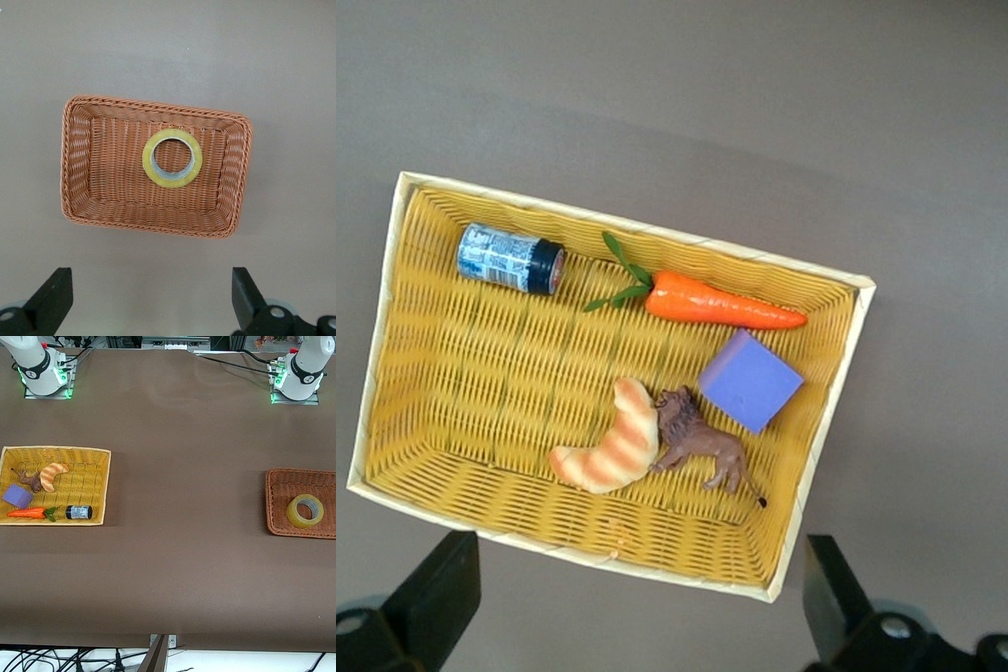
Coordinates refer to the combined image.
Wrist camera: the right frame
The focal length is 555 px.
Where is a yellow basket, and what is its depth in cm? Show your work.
Pixel: (379, 356)
Edges: (374, 338), (822, 442)
Apparent size = √((822 − 374)² + (442 − 338)²) = 460 px
Actual size ≈ 38.3 cm
Depth = focal length × actual size ÷ apparent size = 555 × 38.3 ÷ 460 = 46.2 cm
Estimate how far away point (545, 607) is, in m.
0.556
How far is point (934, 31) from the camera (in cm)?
48.0
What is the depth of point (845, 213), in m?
0.501
